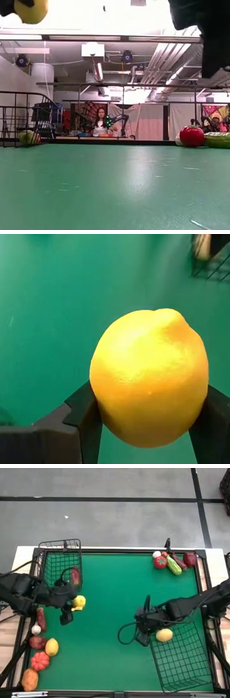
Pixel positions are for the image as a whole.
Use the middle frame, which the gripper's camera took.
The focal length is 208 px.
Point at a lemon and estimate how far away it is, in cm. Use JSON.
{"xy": [149, 376], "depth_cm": 7.0}
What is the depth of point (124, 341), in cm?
7.7
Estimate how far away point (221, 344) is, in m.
0.395
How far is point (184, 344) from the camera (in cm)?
7.7
